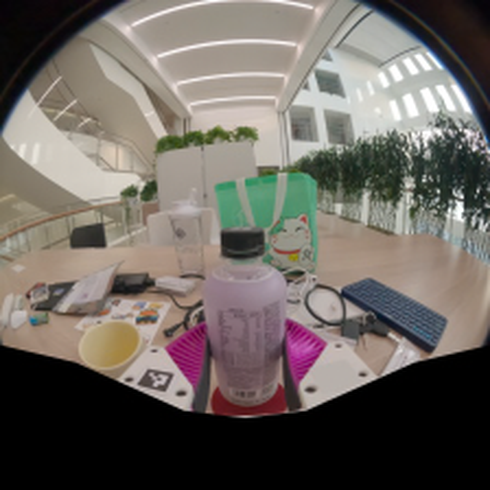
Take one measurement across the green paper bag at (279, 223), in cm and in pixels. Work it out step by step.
Actual span ≈ 24.4 cm
Opposite edges: (219, 223), (316, 223)
Span in pixels = 316 − 219 = 97 px
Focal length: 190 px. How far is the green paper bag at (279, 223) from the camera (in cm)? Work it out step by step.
Depth = focal length × actual span / span in pixels = 190 × 24.4 / 97 = 47.8 cm
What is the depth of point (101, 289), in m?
0.36
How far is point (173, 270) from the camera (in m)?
0.57
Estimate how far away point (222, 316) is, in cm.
9.6
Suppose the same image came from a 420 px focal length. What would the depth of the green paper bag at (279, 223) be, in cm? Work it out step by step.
Depth = focal length × actual span / span in pixels = 420 × 24.4 / 97 = 105.6 cm
